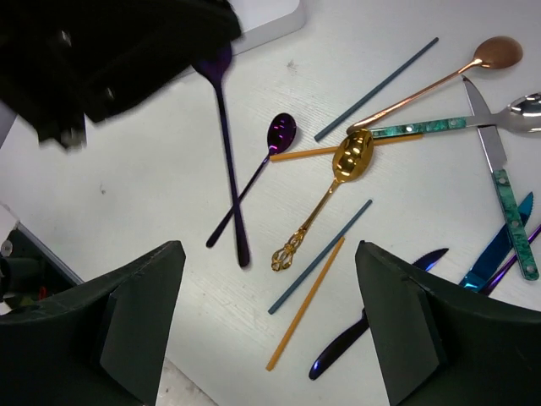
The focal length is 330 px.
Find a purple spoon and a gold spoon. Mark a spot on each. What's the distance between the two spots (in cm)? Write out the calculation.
Purple spoon: at (282, 128), depth ≈ 42.0 cm
Gold spoon: at (352, 156), depth ≈ 38.4 cm
Difference in the image plane ≈ 8.8 cm
Depth difference = 42.0 - 38.4 = 3.6 cm
Total distance = √(difference in the image plane² + depth difference²) = √(8.8² + 3.6²) = 9.5 cm
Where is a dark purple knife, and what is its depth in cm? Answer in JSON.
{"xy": [427, 261], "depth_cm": 36.4}
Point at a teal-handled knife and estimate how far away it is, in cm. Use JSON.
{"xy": [496, 158], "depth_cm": 35.4}
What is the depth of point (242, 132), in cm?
46.6
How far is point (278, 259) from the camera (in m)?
0.422
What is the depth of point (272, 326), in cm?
41.4
